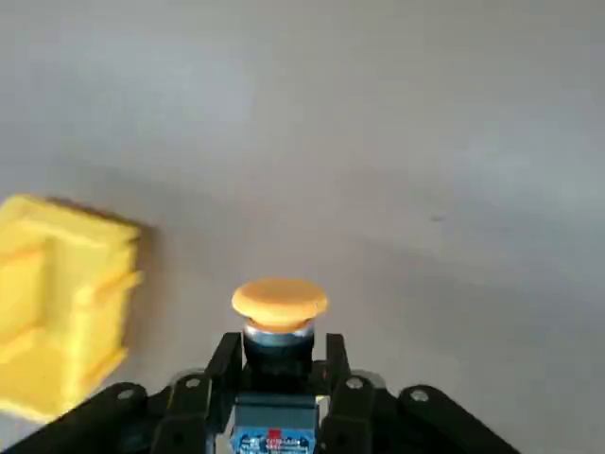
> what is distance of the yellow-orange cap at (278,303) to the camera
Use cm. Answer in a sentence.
From the lens, the yellow-orange cap at (278,303) is about 13.2 centimeters away.
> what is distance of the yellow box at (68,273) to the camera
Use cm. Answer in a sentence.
From the lens, the yellow box at (68,273) is about 36.4 centimeters away.
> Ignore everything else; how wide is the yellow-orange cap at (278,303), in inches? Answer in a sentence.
The yellow-orange cap at (278,303) is approximately 1.4 inches in width.
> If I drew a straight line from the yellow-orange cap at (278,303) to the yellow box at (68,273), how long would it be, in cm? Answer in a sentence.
The real-world distance between the yellow-orange cap at (278,303) and the yellow box at (68,273) is approximately 32.4 centimeters.
